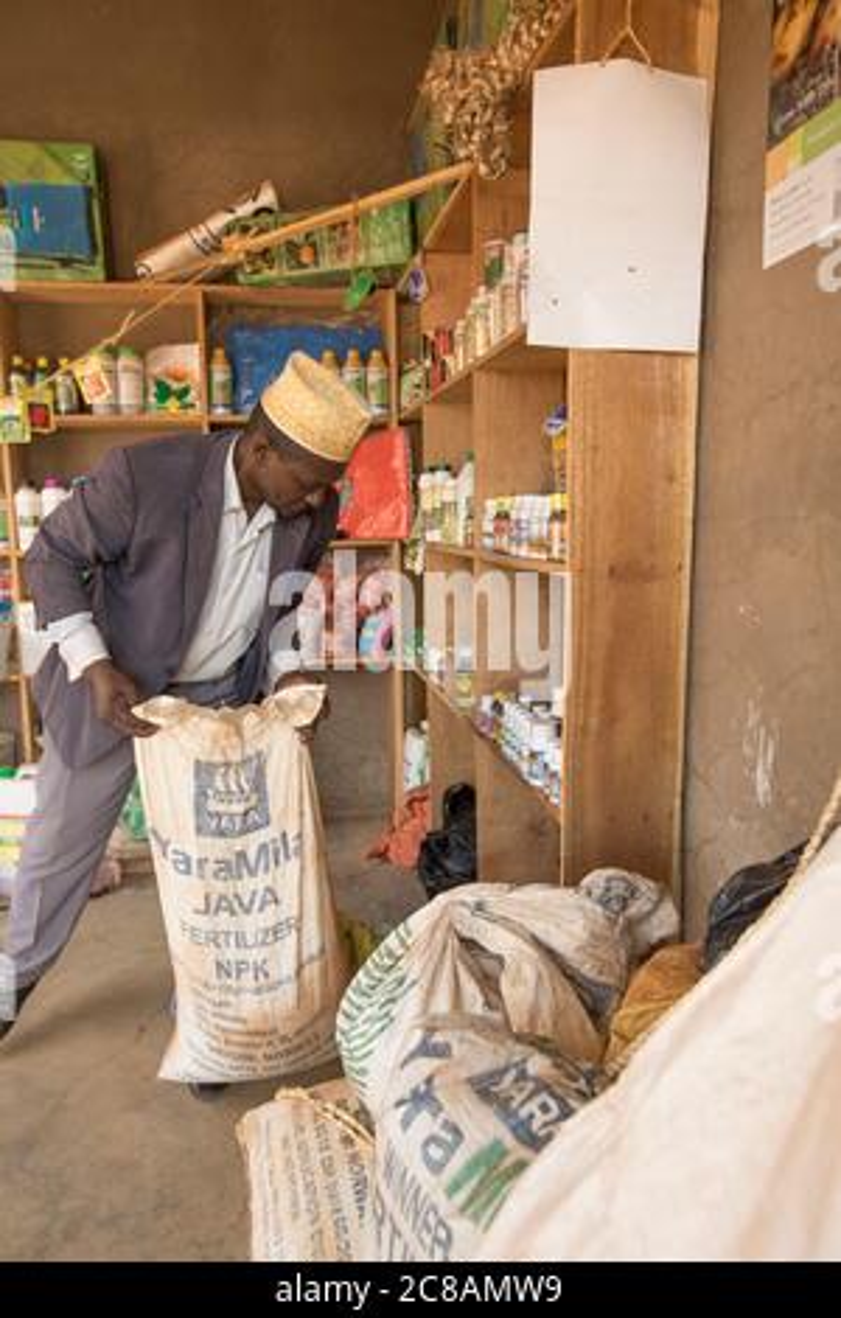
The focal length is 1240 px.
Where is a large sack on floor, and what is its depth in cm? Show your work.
Pixel: (242, 887)
Edges: (225, 710), (259, 1078)
Size in the image = √((259 - 225)² + (1078 - 710)²) = 370 px
Real size ≈ 74.1 cm
Distance = focal length · real size / size in the image = 1240 · 74.1 / 370 = 248.3 cm
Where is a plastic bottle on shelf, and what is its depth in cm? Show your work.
Pixel: (466, 500)
Edges: (463, 545), (466, 455)
Size in the image = √((466 - 463)² + (545 - 455)²) = 90 px
Real size ≈ 23.8 cm
Distance = focal length · real size / size in the image = 1240 · 23.8 / 90 = 327.9 cm
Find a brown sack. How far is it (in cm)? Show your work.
Pixel: (651, 996)
Edges: (606, 1061), (693, 943)
Size in the image = √((693 - 606)² + (1061 - 943)²) = 147 px
Real size ≈ 23.2 cm
Distance = focal length · real size / size in the image = 1240 · 23.2 / 147 = 195.7 cm
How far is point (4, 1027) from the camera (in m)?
2.792
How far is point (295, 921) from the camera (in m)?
2.511
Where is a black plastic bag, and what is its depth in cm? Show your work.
Pixel: (744, 904)
Edges: (705, 968), (803, 842)
Size in the image = √((803 - 705)² + (968 - 842)²) = 160 px
Real size ≈ 23.5 cm
Distance = focal length · real size / size in the image = 1240 · 23.5 / 160 = 182.1 cm
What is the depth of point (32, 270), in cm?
393.1
